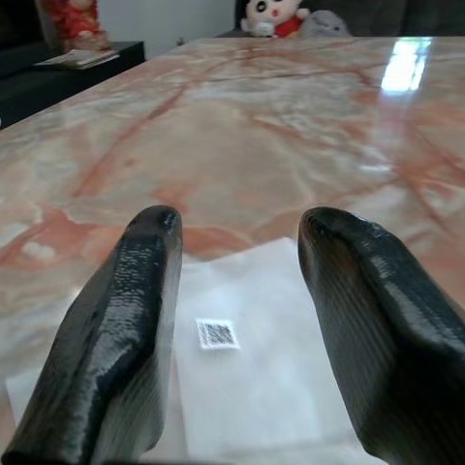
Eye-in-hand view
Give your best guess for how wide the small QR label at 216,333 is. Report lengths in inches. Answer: approx. 0.6 inches
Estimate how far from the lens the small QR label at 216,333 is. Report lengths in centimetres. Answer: approx. 17.0 centimetres
